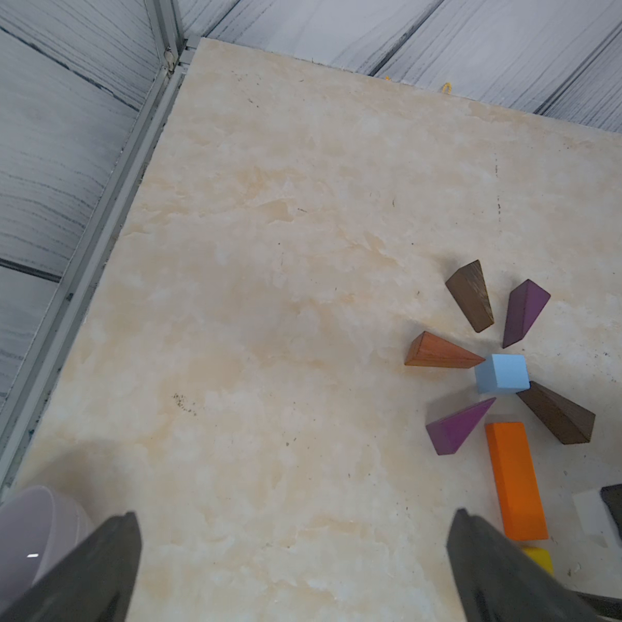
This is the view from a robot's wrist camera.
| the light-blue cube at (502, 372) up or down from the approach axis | Down |
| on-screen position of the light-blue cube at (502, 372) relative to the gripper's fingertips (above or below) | Above |
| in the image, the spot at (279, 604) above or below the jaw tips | Below |
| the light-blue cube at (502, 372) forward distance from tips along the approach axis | 196mm |
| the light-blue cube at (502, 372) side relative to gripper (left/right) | Right |
